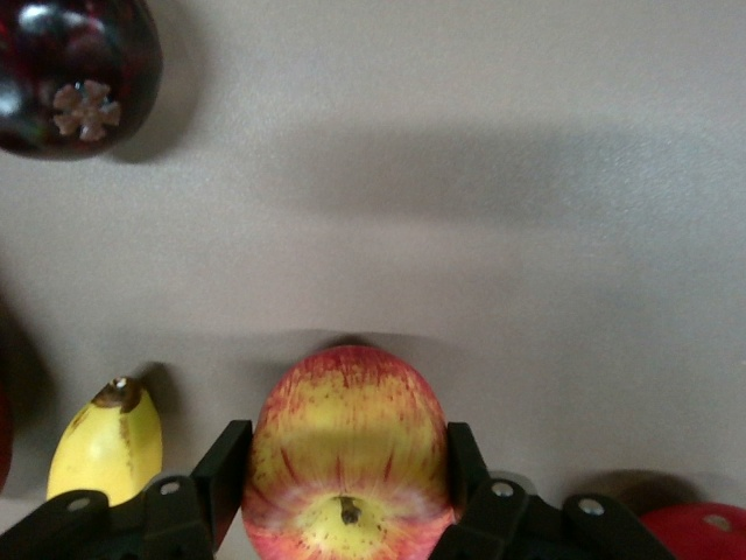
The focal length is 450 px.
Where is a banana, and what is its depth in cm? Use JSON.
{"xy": [110, 448], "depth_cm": 15.9}
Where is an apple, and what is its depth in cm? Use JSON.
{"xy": [347, 471], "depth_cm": 12.7}
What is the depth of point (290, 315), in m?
0.18
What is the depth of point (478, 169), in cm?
16.4
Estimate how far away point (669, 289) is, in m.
0.18
